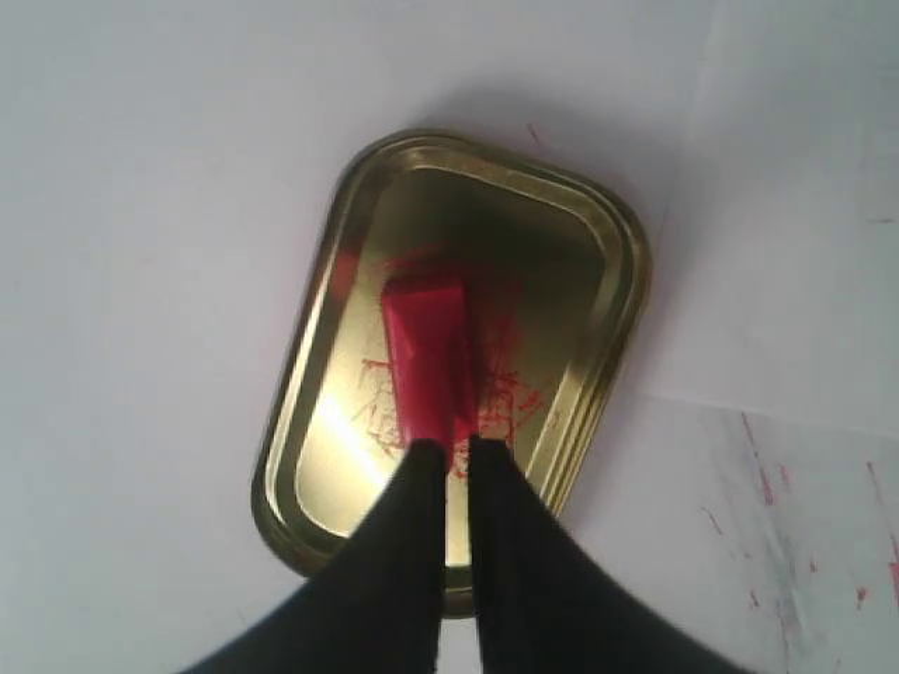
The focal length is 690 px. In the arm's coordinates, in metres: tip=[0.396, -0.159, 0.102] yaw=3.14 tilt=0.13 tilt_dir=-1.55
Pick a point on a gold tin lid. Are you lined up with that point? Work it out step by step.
Gold tin lid: pixel (551, 249)
Spot straight below the gripper: (455, 397)
Error right in the image ≈ 0.026 m
Error up in the image ≈ 0.031 m
Image right, in the arm's axes = (cos(yaw), sin(yaw)) = (cos(3.14), sin(3.14)) = (-1.000, 0.002)
Image up, in the arm's axes = (-sin(yaw), cos(yaw)) = (-0.002, -1.000)
Move = error right × image right + error up × image up = 0.026 × (-1.000, 0.002) + 0.031 × (-0.002, -1.000) = (-0.026, -0.031) m
Target = tip + move = (0.396, -0.159) + (-0.026, -0.031) = (0.370, -0.190) m
Distance to move = √((-0.026)² + (-0.031)²) = 0.040 m
Lined up (within 0.02 m)? 0.040 ≥ 0.02, so no
